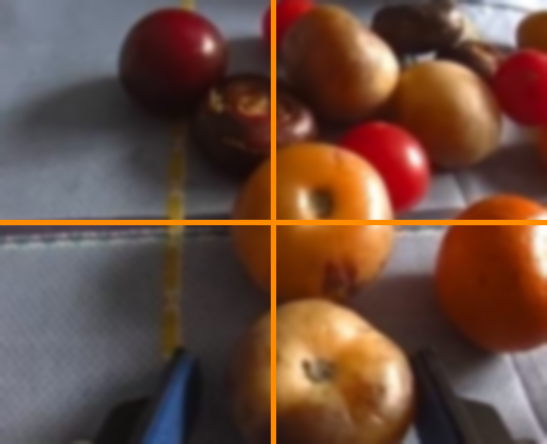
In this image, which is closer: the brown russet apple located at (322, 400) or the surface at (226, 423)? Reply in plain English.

Of the brown russet apple located at (322, 400) and the surface at (226, 423), the lower depth value goes to the brown russet apple located at (322, 400).

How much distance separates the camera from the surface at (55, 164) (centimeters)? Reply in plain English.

The surface at (55, 164) has a depth from the camera of 16.2 centimetres.

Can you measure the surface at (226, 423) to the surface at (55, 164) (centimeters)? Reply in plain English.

Measured point to point, the surface at (226, 423) and the surface at (55, 164) are 10.8 centimetres apart.

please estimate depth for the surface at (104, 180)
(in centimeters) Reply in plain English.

The surface at (104, 180) sits 16.0 centimetres from the camera.

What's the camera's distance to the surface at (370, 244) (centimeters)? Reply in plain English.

Relative to the camera, the surface at (370, 244) sits at a depth of 12.3 centimetres.

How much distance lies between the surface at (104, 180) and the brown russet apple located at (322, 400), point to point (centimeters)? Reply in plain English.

The segment joining the surface at (104, 180) and the brown russet apple located at (322, 400) has a length of 10.7 centimetres.

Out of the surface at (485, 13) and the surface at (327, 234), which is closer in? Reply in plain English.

Of the surface at (327, 234) and the surface at (485, 13), the one nearer the lens is the surface at (327, 234).

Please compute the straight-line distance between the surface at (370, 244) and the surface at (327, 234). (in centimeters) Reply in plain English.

The distance from the surface at (370, 244) to the surface at (327, 234) is 1.2 centimetres.

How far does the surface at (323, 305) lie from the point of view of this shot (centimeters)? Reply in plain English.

In camera coordinates, the surface at (323, 305) has a depth of 11.2 centimetres.

